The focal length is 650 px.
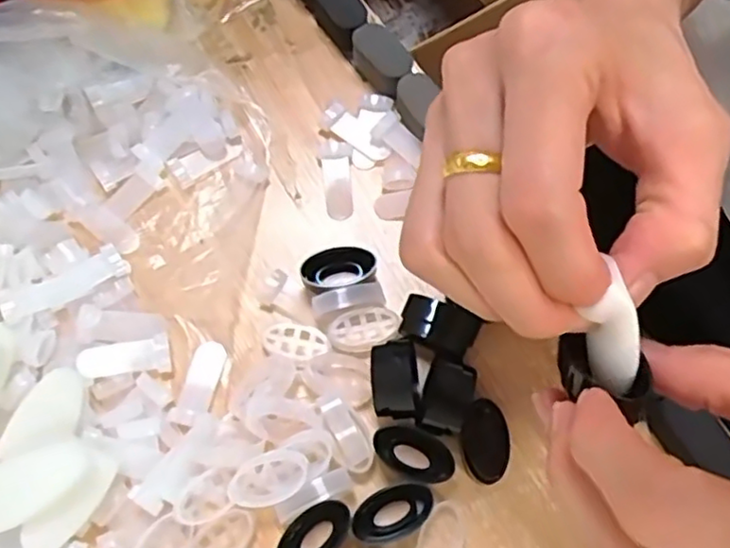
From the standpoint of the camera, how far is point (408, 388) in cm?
27.4

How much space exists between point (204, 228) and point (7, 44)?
0.373ft

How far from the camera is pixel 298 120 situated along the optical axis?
0.34m

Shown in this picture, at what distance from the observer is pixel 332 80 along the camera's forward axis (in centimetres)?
34.4

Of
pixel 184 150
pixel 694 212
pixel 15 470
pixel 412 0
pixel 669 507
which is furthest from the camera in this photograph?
pixel 412 0

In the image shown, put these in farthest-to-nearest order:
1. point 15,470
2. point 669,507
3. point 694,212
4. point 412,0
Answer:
point 412,0 > point 15,470 > point 694,212 > point 669,507

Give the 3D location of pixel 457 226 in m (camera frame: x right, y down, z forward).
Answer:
(0.024, -0.012, 0.168)

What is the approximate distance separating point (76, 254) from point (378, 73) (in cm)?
17.3

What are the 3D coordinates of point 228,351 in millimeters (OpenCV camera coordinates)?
(-63, 36, 298)

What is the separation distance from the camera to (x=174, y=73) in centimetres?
31.2

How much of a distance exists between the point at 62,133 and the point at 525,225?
0.26 metres

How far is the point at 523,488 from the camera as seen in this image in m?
0.27

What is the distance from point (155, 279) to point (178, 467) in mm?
89

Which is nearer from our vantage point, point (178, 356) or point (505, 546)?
point (505, 546)

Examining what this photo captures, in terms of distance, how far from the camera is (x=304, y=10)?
361 mm

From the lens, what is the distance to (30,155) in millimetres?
317

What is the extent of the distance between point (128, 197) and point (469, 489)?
0.21m

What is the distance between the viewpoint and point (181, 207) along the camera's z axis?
12.68 inches

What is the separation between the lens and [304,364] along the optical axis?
0.28 meters

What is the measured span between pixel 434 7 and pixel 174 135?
2.971ft

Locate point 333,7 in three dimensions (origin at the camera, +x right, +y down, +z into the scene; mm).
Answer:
(-17, -140, 340)

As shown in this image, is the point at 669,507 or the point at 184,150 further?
the point at 184,150
